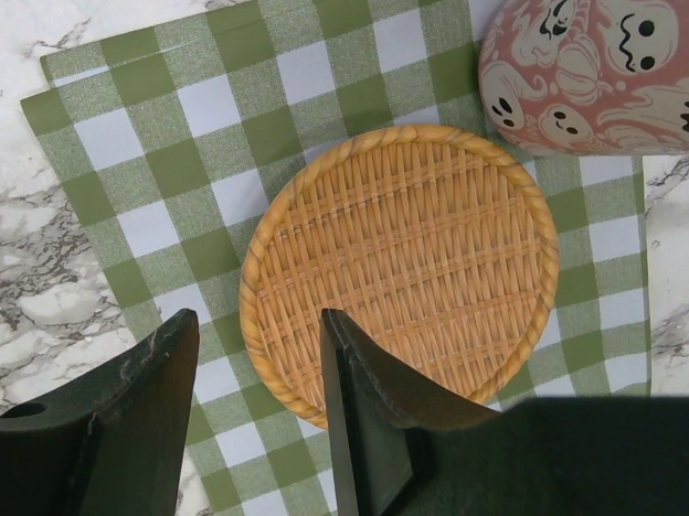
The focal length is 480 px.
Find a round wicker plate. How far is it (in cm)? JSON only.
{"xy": [405, 234], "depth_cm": 25.6}
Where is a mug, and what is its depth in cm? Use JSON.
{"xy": [613, 65], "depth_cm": 16.2}
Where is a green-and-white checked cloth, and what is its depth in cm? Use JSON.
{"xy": [197, 105], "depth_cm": 23.0}
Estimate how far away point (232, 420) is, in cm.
28.7
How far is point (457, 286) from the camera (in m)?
0.270
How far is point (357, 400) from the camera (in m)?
0.090
